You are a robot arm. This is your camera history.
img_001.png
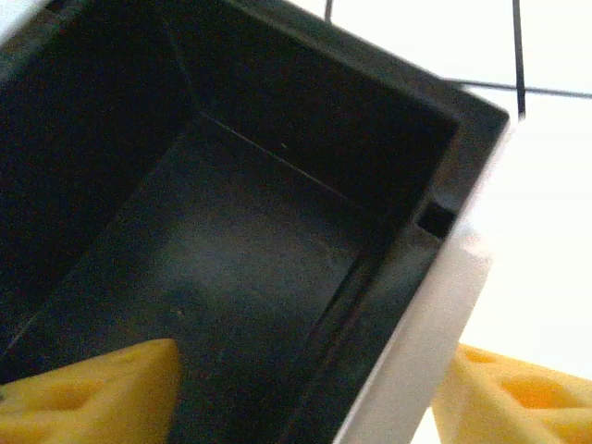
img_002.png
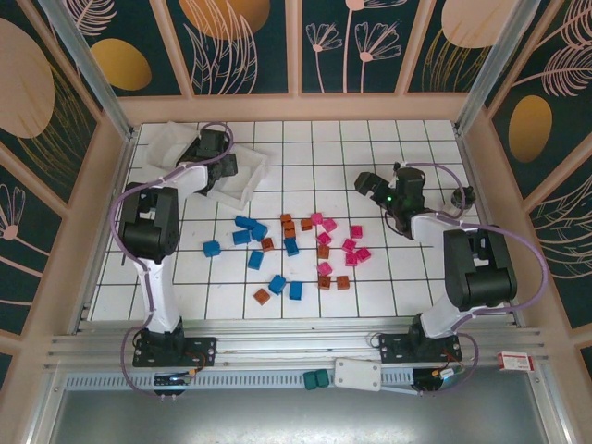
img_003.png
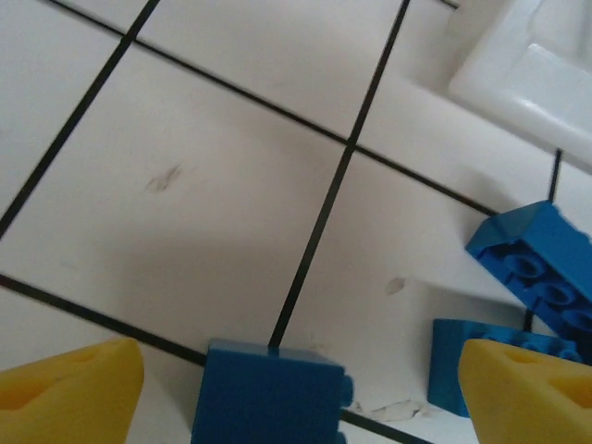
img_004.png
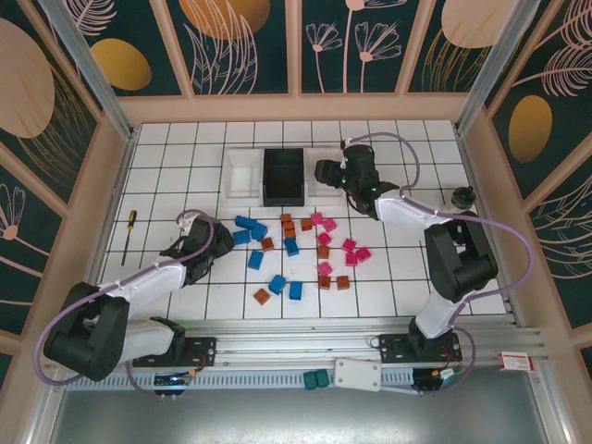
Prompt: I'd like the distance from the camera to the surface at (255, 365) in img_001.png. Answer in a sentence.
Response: The range from the camera to the surface at (255, 365) in img_001.png is 5.5 inches.

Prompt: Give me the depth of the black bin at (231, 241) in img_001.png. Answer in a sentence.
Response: The camera sees the black bin at (231, 241) in img_001.png at a depth of 6.0 inches.

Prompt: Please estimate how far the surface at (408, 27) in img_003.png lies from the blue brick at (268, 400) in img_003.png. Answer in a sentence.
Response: Between the surface at (408, 27) in img_003.png and the blue brick at (268, 400) in img_003.png, the distance is 6.9 inches.

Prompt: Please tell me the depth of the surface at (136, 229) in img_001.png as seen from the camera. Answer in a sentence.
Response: The scene depth at the surface at (136, 229) in img_001.png is 6.0 inches.

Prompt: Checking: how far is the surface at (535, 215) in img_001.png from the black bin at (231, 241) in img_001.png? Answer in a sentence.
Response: The surface at (535, 215) in img_001.png and the black bin at (231, 241) in img_001.png sit about 5.3 inches from each other.

